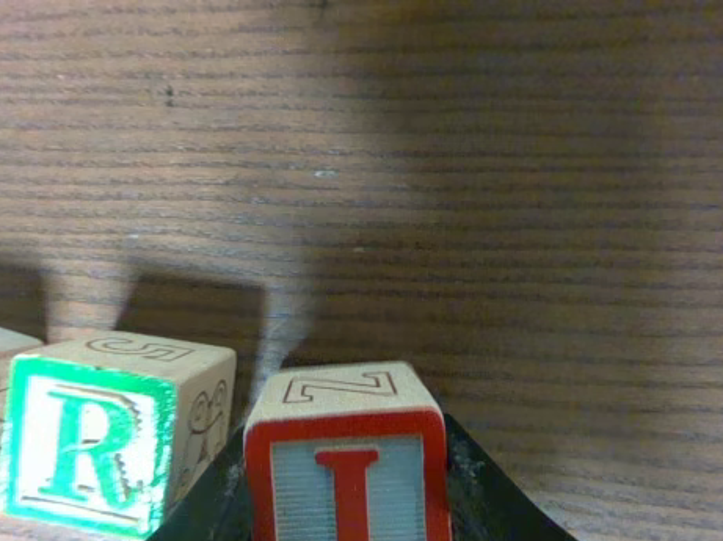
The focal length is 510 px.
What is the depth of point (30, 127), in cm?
11.6
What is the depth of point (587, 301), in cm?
10.2
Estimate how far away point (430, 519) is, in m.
0.08
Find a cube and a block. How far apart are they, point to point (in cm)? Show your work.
Cube: pixel (344, 430), depth ≈ 7.7 cm
Block: pixel (121, 394), depth ≈ 8.3 cm
Gap across the image ≈ 3.7 cm
Depth gap = 8.3 - 7.7 = 0.6 cm
Straight-line distance = √(gap across the image² + depth gap²) = √(3.7² + 0.6²) = 3.7 cm
